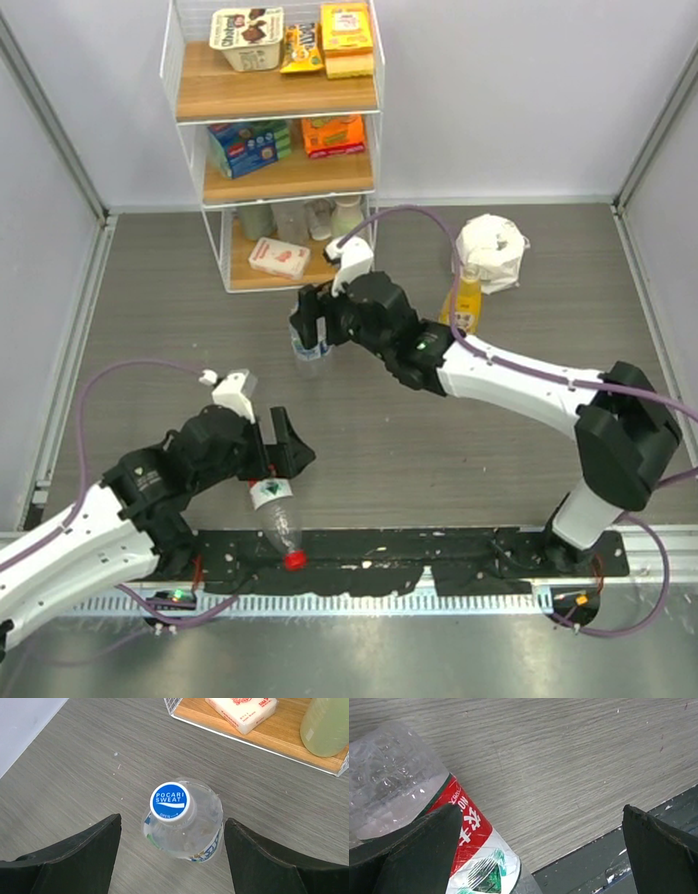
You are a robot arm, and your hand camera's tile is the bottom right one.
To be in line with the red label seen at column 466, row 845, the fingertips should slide 0.045 m left.
